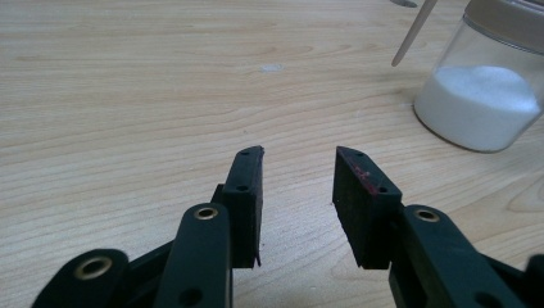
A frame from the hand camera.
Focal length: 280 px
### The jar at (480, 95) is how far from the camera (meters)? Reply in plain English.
From the look of it, the jar at (480, 95) is 0.191 metres from the camera.

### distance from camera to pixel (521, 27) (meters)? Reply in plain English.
Along the camera's viewing axis, pixel (521, 27) is 0.172 metres out.

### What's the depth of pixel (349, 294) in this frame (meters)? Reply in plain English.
The camera is separated from pixel (349, 294) by 0.124 metres.

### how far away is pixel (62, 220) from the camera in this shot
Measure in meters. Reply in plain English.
Relative to the camera, pixel (62, 220) sits at a depth of 0.130 metres.

